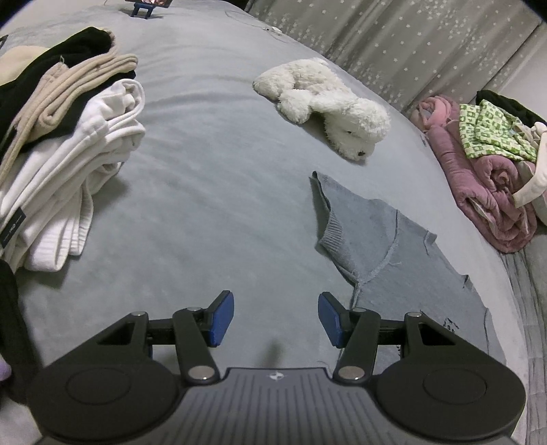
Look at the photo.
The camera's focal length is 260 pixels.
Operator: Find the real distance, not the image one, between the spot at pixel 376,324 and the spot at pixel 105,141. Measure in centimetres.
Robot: 18.8
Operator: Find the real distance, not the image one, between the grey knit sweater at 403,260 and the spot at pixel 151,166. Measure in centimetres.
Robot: 36.7
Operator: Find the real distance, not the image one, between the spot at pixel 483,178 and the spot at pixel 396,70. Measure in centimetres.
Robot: 163.8
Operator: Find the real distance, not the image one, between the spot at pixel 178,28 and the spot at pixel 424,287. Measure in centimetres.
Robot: 87.8
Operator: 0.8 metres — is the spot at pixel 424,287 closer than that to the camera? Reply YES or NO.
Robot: YES.
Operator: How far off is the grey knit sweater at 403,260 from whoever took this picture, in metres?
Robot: 0.362
